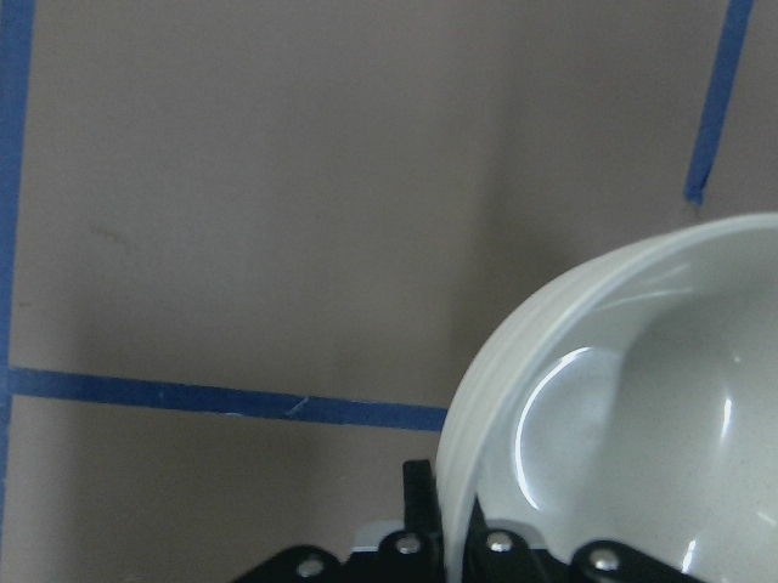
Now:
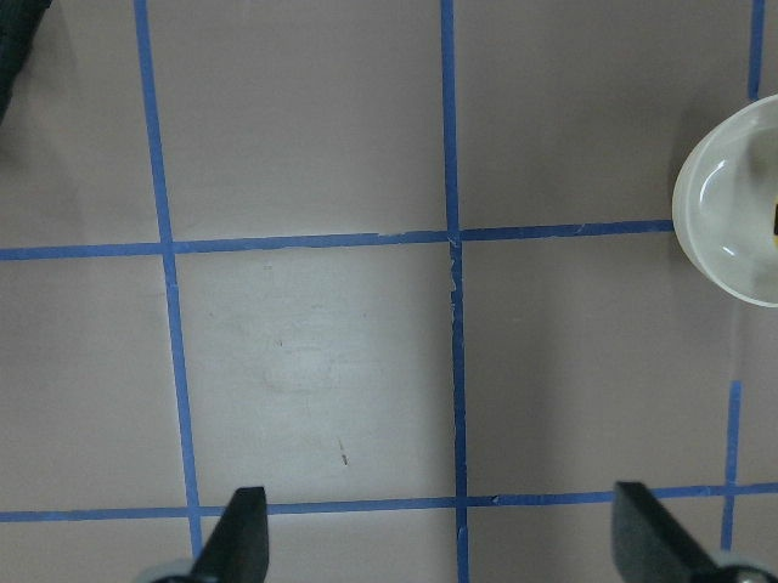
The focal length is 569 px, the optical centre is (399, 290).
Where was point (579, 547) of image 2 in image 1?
out of view
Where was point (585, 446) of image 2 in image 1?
out of view
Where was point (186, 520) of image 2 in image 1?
out of view
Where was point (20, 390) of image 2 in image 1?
out of view
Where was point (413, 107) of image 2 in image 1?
out of view
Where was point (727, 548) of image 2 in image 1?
out of view
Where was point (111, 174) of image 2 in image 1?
out of view
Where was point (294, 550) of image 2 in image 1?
out of view
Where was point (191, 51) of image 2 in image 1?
out of view
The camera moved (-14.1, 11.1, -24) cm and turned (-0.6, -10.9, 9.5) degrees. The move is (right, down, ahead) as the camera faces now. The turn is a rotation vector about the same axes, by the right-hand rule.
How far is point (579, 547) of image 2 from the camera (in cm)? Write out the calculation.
Same point in image 1: out of view, so can't triangulate
Depth ≈ 52.9 cm
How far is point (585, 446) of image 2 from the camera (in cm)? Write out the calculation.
Same point in image 1: out of view, so can't triangulate
Depth ≈ 51.1 cm
